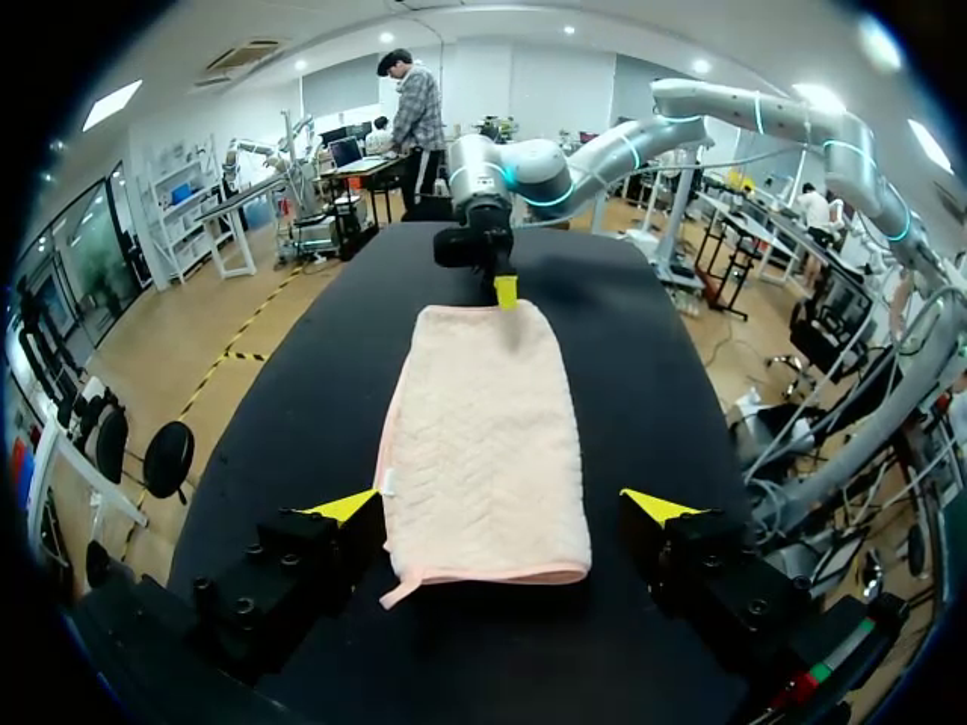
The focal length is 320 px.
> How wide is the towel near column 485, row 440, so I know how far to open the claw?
0.204 m
